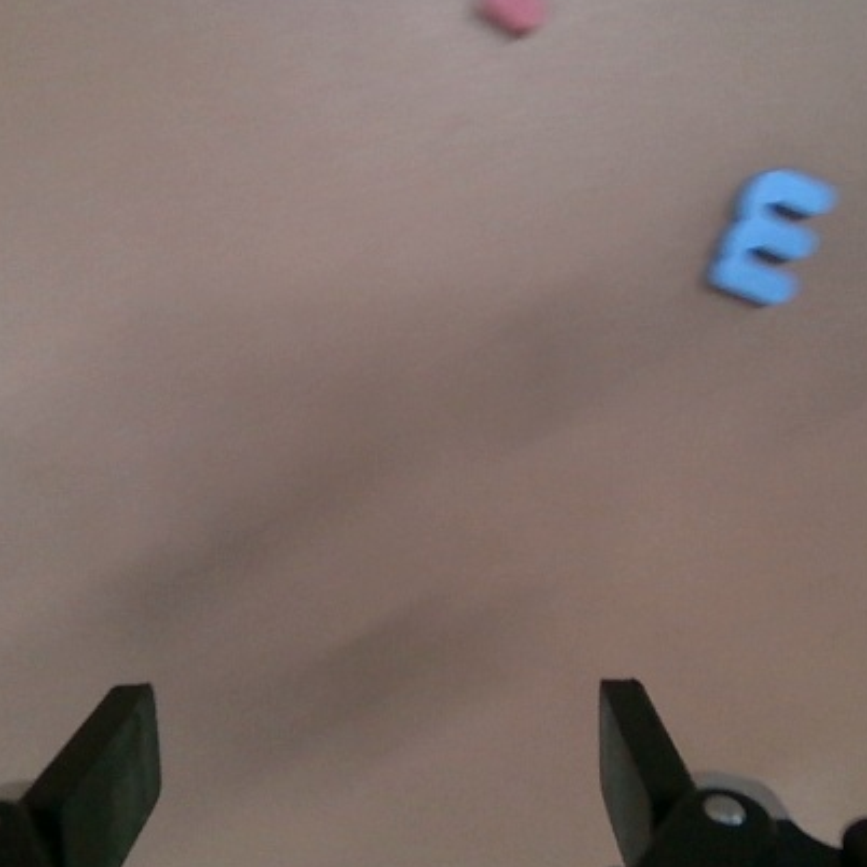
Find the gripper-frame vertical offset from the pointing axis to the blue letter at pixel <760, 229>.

9.9 cm up.

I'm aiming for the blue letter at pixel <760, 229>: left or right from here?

Right.

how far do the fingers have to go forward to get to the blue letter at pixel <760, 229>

About 9.4 cm.

